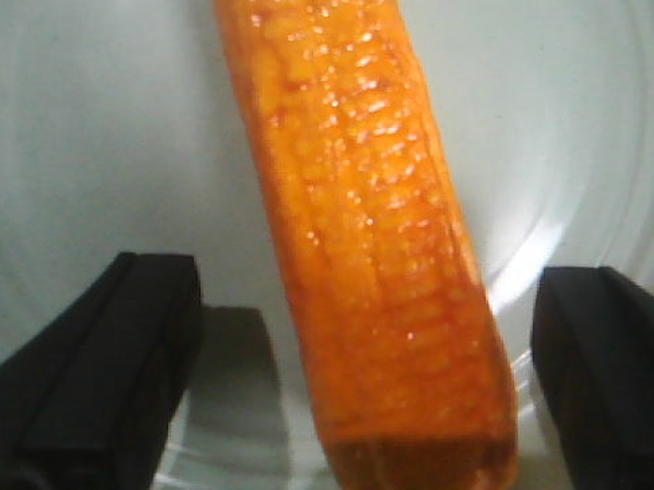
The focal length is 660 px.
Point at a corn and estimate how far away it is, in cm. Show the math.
Position in the image: (409, 377)
Endpoints: (265, 202), (444, 159)
Size in the image = sqrt((444 - 265)^2 + (202 - 159)^2) = 184 px
Physical size: about 3.3 cm
Depth = focal length * physical size / size in the image = 660 * 3.3 / 184 = 11.8 cm
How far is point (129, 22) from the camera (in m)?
0.148
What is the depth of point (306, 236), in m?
0.113
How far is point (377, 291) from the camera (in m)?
0.113
